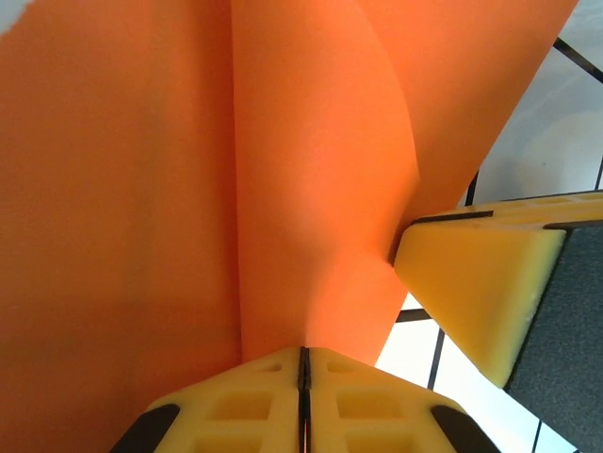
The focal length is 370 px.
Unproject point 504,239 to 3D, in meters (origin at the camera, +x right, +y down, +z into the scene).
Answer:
(0.041, 0.002, 0.074)

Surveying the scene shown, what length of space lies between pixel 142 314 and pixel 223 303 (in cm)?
1.6

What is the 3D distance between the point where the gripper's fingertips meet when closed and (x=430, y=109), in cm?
7.5

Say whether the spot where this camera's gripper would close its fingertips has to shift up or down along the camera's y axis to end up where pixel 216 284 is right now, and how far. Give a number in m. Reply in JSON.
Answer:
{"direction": "up", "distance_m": 0.023}

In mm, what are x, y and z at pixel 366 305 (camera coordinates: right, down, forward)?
(18, 21, 101)

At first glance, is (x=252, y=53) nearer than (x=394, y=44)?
Yes

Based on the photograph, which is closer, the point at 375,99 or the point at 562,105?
the point at 375,99

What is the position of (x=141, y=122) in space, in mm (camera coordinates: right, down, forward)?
(-28, -19, 66)

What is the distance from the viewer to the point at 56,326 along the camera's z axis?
0.212 feet

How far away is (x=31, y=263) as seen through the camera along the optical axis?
61 mm

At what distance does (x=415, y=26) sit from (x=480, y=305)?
69 mm

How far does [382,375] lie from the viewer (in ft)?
0.244

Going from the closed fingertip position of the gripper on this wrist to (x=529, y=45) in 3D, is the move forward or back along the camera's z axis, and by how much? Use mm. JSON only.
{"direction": "forward", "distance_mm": 27}

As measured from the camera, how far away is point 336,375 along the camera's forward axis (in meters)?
0.074

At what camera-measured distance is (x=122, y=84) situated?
2.51 inches

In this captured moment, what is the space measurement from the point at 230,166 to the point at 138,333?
0.122ft

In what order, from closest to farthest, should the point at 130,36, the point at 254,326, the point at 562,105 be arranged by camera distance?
1. the point at 130,36
2. the point at 254,326
3. the point at 562,105

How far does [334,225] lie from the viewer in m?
0.086

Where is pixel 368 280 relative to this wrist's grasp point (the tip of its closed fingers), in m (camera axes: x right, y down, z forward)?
(0.017, -0.020, 0.005)

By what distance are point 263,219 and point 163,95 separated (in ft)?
0.098

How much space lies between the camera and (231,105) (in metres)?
0.073

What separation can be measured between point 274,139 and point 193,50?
0.022 m

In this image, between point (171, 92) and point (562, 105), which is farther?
point (562, 105)

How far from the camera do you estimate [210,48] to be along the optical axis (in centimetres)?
6.8

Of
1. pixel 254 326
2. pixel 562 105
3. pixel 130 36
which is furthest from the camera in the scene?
pixel 562 105

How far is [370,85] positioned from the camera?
8.5 centimetres
